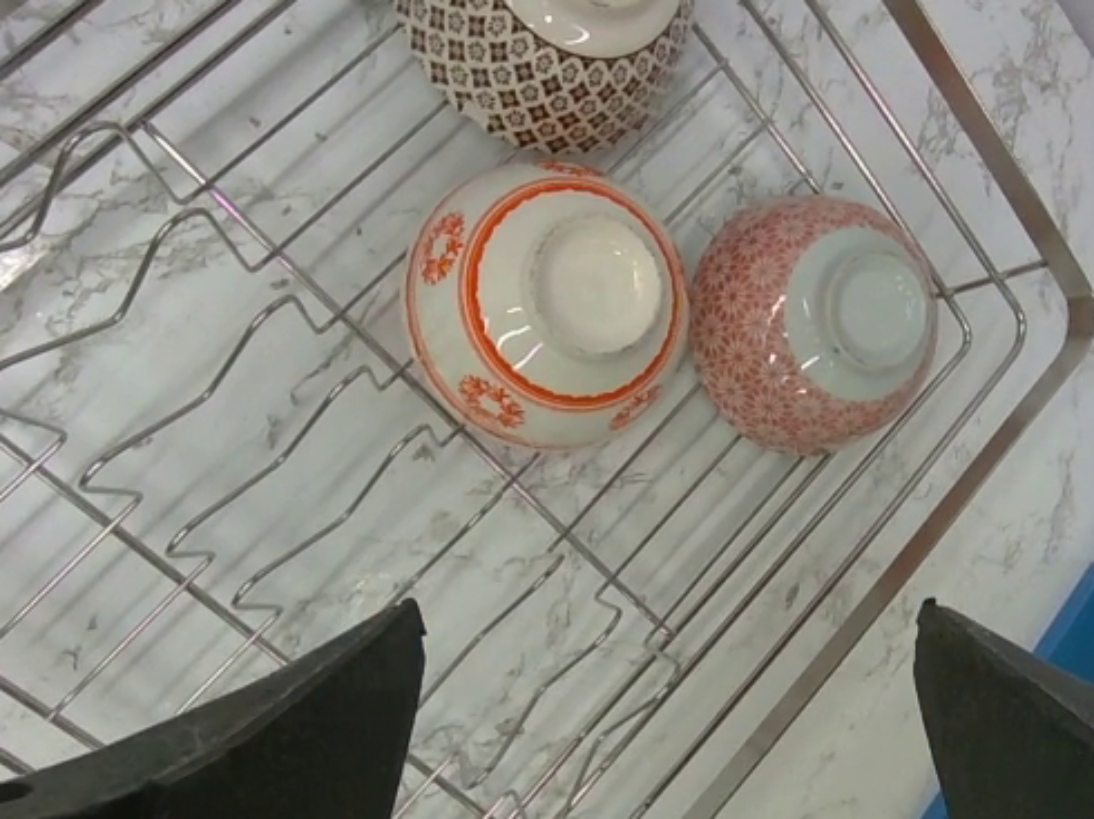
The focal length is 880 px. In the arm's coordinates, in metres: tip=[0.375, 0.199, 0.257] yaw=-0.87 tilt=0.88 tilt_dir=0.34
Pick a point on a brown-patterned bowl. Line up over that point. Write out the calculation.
Brown-patterned bowl: pixel (559, 59)
Going straight down, the gripper lands at: (447, 526)
Error right in the image: about 0.030 m
Error up in the image: about 0.167 m
Image right, in the arm's axes = (cos(yaw), sin(yaw)) = (cos(-0.87), sin(-0.87)) = (0.645, -0.764)
Image up, in the arm's axes = (-sin(yaw), cos(yaw)) = (0.764, 0.645)
Move = error right * image right + error up * image up = 0.030 * (0.645, -0.764) + 0.167 * (0.764, 0.645) = (0.147, 0.085) m
Goal = tip + move = (0.375, 0.199) + (0.147, 0.085) = (0.522, 0.284) m
Distance to move = sqrt(0.147^2 + 0.085^2) = 0.170 m
Already lined up (within 0.02 m)? 0.170 >= 0.02, so no
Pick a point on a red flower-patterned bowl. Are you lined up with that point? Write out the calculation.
Red flower-patterned bowl: pixel (811, 293)
Going straight down, the gripper lands at: (447, 526)
Error right in the image: about 0.128 m
Error up in the image: about 0.092 m
Image right, in the arm's axes = (cos(yaw), sin(yaw)) = (cos(-0.87), sin(-0.87)) = (0.645, -0.764)
Image up, in the arm's axes = (-sin(yaw), cos(yaw)) = (0.764, 0.645)
Move = error right * image right + error up * image up = 0.128 * (0.645, -0.764) + 0.092 * (0.764, 0.645) = (0.153, -0.038) m
Goal = tip + move = (0.375, 0.199) + (0.153, -0.038) = (0.528, 0.161) m
Distance to move = sqrt(0.153^2 + (-0.038)^2) = 0.158 m
Lined up (within 0.02 m)? 0.158 >= 0.02, so no
